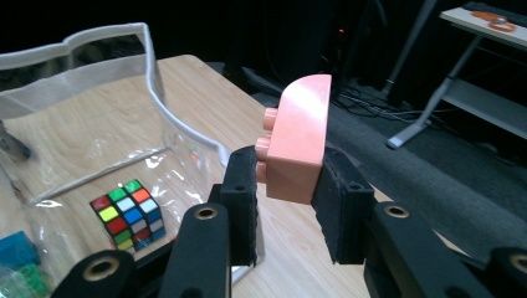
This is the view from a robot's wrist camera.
What would a ruler say the multicoloured twisting puzzle cube is, lengthwise, in centimetres? No need to be exact.
=> 8 cm
